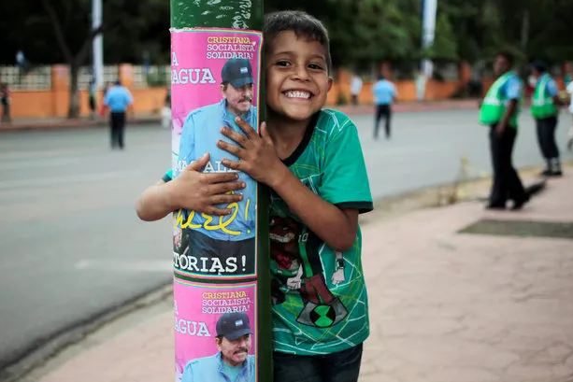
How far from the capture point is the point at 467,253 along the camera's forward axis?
7393mm

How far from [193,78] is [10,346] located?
377cm

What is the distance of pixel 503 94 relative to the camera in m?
9.33

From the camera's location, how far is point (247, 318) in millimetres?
2117

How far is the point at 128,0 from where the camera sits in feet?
104

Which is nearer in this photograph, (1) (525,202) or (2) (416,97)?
(1) (525,202)

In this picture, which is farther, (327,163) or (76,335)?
(76,335)

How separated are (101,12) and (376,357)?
93.3 feet

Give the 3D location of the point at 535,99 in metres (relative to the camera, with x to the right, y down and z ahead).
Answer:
(3.96, -1.46, 13.50)

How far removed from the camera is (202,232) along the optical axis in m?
2.06

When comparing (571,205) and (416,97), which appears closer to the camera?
(571,205)

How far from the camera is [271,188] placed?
7.07 ft

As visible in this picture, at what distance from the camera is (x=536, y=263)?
6.95 meters

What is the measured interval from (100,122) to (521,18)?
37.0m

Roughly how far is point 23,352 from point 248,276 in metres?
3.47

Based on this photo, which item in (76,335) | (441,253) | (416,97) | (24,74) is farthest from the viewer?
(416,97)

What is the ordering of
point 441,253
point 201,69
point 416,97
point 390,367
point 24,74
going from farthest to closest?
point 416,97
point 24,74
point 441,253
point 390,367
point 201,69

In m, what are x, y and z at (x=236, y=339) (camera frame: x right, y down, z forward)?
(-0.12, 0.37, 2.10)

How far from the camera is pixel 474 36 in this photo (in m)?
56.9

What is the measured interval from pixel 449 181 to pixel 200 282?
37.6 ft

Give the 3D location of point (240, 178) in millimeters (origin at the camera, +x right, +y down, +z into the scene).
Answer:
(-111, -30, 2054)

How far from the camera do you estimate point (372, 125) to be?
88.7 feet

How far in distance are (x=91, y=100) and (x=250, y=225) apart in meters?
31.2
